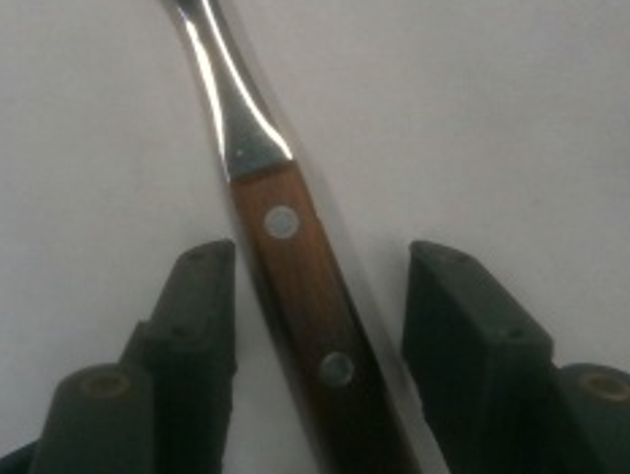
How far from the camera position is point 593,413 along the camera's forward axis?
2.48 inches

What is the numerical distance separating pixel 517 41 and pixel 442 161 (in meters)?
0.028

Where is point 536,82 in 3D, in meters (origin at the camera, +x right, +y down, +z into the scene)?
(0.043, -0.030, 0.117)

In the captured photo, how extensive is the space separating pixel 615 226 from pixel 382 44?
0.056 m

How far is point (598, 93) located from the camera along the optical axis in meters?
0.118

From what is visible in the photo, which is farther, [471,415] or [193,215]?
[193,215]

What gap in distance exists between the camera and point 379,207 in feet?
0.373

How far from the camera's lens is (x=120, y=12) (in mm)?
115

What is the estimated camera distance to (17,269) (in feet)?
0.360

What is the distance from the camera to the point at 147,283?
0.363 ft

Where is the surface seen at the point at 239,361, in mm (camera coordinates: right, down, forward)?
(-14, 24, 110)

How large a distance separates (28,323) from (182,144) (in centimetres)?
4.6

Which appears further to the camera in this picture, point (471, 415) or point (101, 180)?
point (101, 180)

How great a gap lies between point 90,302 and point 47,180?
0.025 metres

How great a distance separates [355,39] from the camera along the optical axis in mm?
117

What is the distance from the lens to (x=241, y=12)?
0.381 ft

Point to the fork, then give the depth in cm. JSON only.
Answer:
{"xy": [301, 288], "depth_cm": 9.1}
